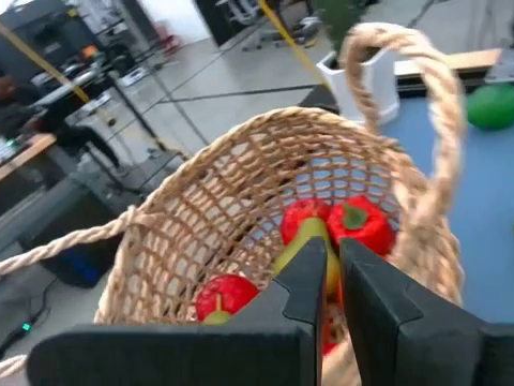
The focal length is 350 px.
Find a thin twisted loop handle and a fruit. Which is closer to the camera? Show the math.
Thin twisted loop handle: at (419, 224), depth ≈ 14.1 cm
Fruit: at (228, 285), depth ≈ 40.5 cm
Compare the depths: 14.1 < 40.5
Answer: thin twisted loop handle
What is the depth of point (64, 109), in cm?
248.0
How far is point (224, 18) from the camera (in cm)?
545.2
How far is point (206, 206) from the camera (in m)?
0.426
